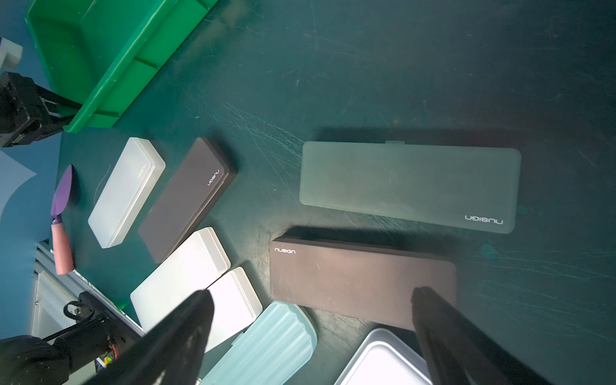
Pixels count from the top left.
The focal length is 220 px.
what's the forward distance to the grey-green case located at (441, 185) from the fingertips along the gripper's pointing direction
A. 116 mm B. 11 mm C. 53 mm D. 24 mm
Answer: A.
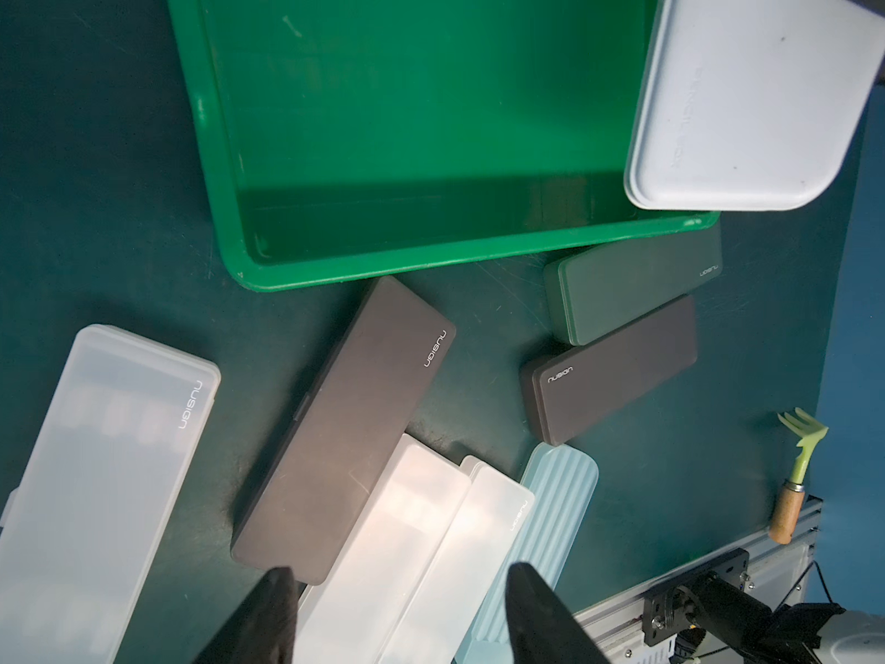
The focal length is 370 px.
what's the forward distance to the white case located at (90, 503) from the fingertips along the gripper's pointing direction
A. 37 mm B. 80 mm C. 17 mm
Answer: B.
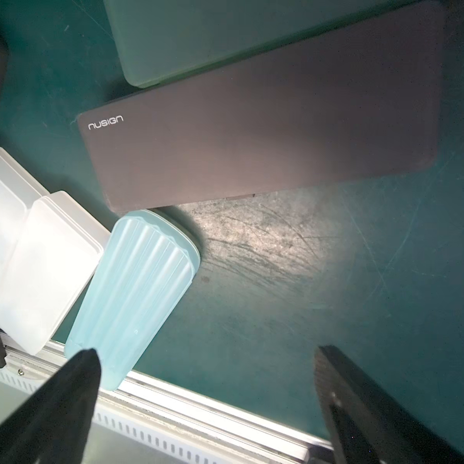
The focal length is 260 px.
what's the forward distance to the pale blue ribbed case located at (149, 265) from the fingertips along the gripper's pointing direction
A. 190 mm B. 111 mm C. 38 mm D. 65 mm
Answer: B.
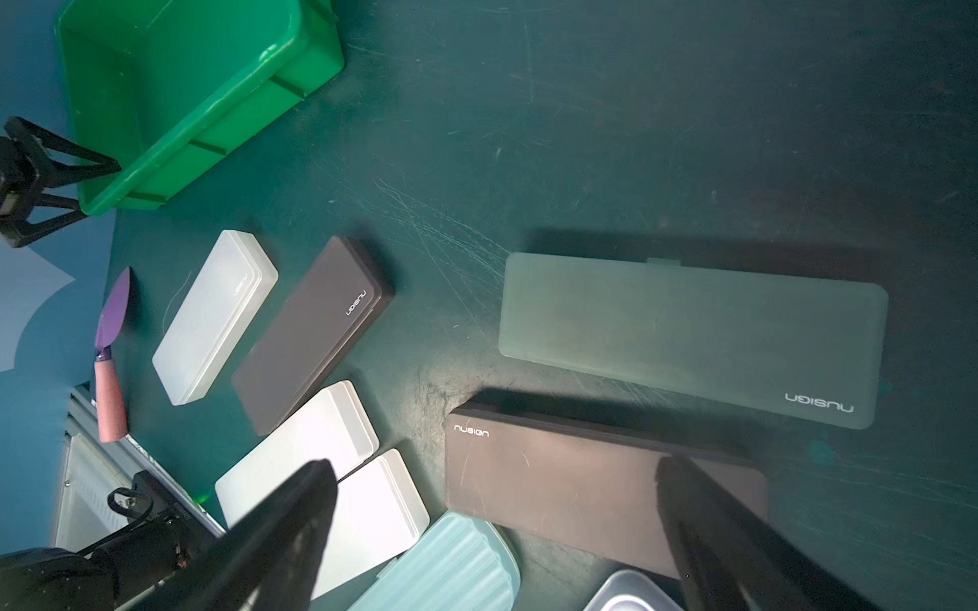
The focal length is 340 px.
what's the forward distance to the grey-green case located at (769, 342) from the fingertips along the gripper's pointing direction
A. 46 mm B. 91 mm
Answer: B.
